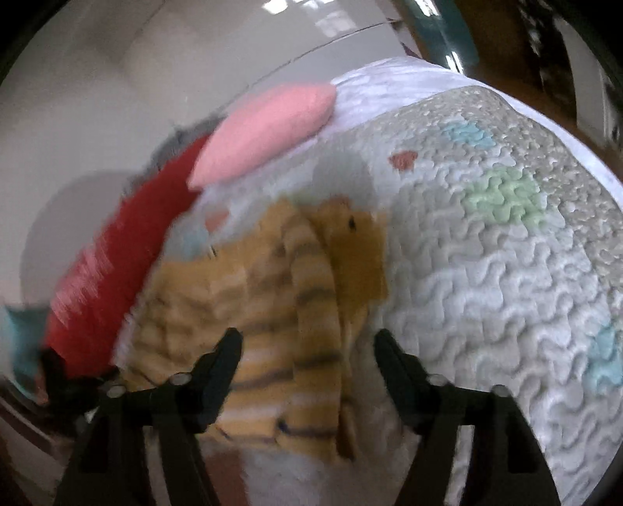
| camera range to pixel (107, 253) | 0.483 m |
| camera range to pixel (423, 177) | 0.236 m |
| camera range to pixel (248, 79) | 1.473 m |
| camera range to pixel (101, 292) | 0.460 m |
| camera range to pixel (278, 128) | 0.437 m |
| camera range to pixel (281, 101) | 0.408 m |
